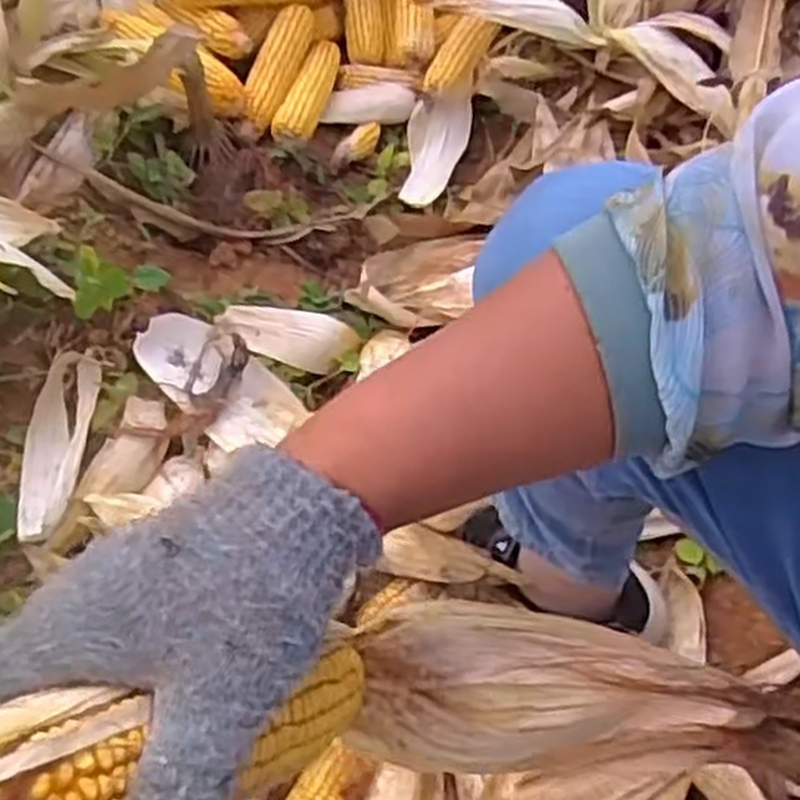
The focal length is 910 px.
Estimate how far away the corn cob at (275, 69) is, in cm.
115.9
